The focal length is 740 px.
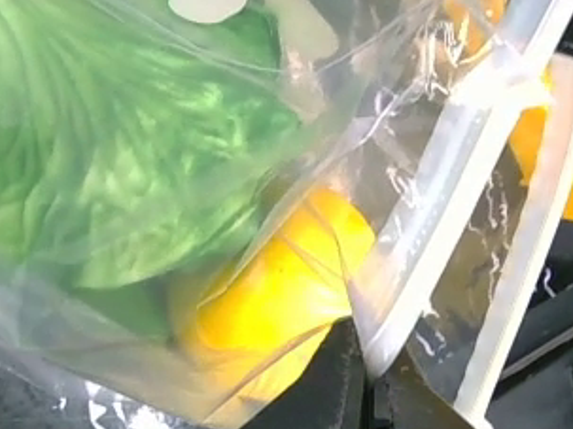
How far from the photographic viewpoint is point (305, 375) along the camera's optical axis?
107 millimetres

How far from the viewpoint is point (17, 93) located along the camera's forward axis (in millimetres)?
213

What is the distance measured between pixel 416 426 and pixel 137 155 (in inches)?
5.52

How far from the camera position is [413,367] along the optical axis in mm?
109

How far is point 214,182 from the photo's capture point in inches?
8.23

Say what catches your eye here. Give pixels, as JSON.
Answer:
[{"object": "lemon", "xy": [269, 301]}]

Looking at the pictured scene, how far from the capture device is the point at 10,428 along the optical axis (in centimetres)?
32.3

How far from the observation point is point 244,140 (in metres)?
0.211

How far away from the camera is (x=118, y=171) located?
0.682 ft

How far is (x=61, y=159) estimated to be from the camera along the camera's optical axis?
209 mm

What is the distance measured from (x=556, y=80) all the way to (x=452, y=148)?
5.5cm

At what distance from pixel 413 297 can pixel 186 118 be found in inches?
4.32

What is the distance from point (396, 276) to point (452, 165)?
0.023 meters

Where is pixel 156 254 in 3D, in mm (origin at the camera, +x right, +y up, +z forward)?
(-35, -11, 208)

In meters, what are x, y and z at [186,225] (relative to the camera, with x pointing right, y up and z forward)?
(-0.027, -0.003, 0.208)
